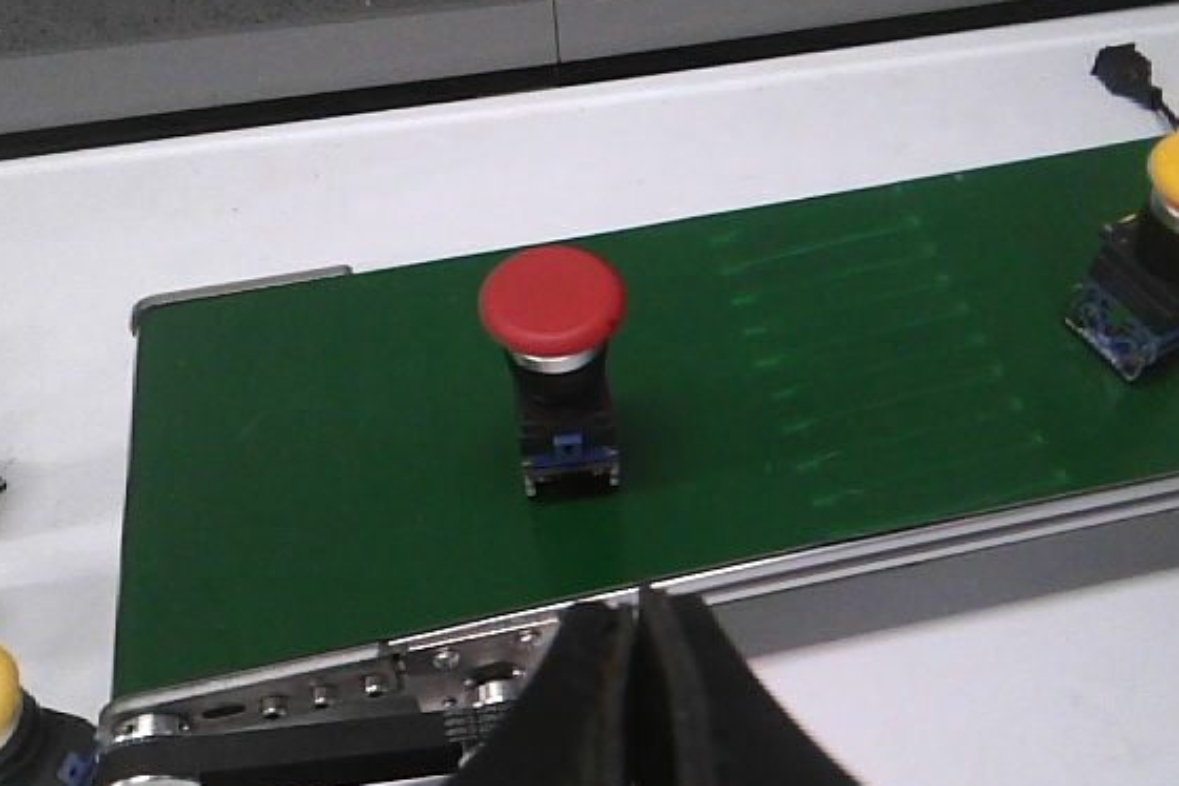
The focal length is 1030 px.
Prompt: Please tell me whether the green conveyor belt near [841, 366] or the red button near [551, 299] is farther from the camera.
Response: the green conveyor belt

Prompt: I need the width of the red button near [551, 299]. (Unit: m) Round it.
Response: 0.04m

